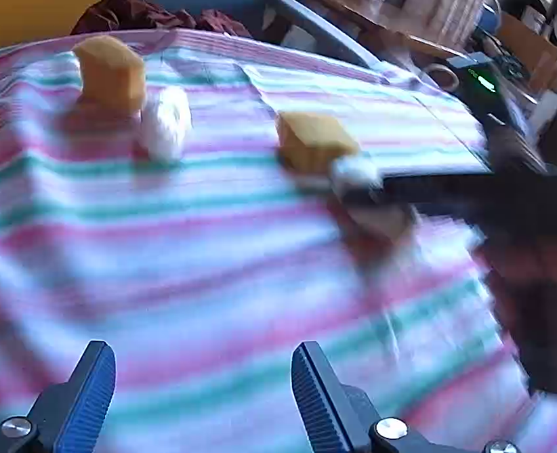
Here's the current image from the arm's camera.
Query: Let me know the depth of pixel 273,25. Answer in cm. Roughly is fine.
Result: 128cm
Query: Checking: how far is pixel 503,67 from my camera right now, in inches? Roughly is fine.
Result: 59in
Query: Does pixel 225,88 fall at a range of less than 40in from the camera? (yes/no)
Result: Yes
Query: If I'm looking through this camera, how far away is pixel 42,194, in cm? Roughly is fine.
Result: 22cm
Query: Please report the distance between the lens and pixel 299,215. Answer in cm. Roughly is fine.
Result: 31cm
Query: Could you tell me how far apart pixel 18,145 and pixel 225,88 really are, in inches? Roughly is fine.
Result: 9in
